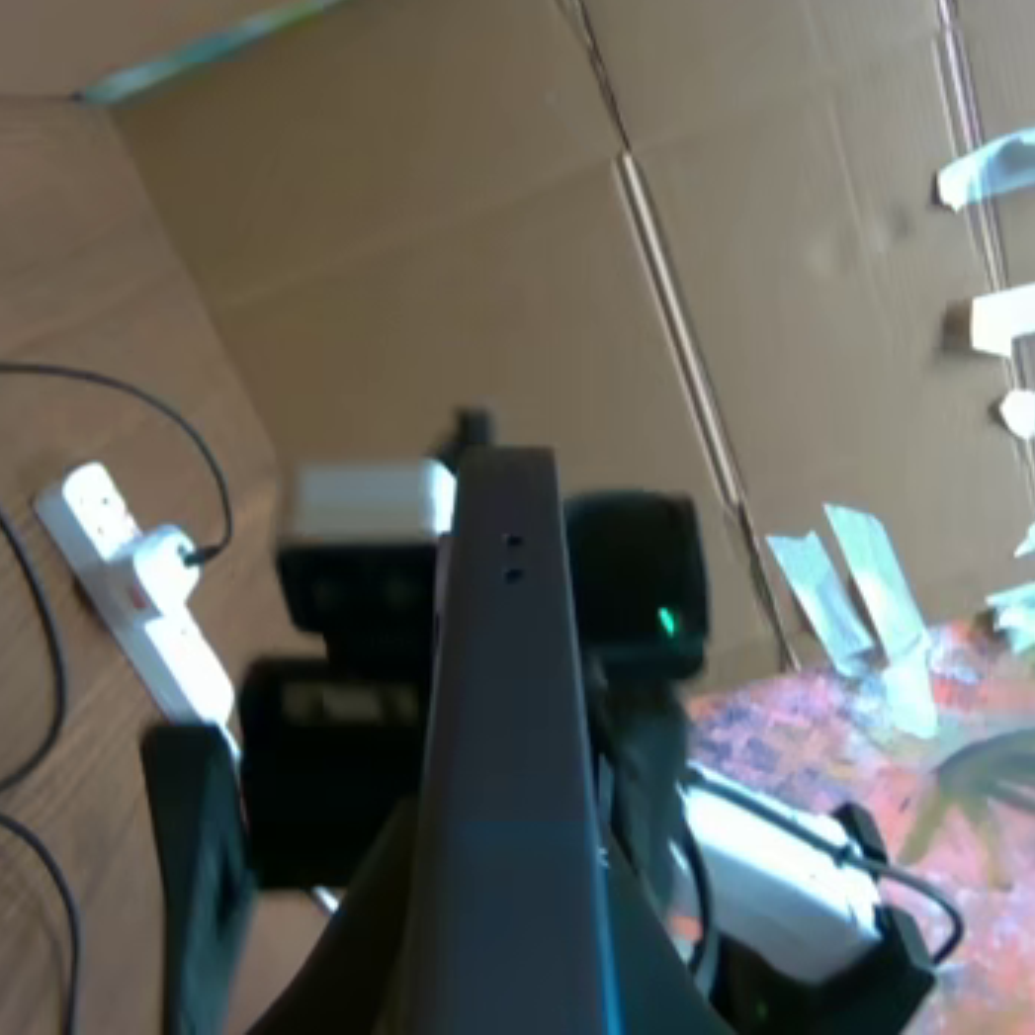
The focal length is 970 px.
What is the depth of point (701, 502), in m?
1.03
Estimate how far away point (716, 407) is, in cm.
98.7
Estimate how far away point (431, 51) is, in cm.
86.8
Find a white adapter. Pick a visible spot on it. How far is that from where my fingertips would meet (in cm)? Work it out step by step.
Where the fingertips would meet: pixel (506, 844), depth ≈ 9.5 cm
White adapter: pixel (134, 570), depth ≈ 61.7 cm
Forward = object depth - fingertip depth = 61.7 - 9.5 = 52.2 cm
Right of the fingertips ≈ -24.3 cm
Down from the fingertips ≈ 1.0 cm
Distance = sqrt(forward^2 + right^2 + down^2) = sqrt(52.2^2 + (-24.3)^2 + 1.0^2) = 57.6 cm
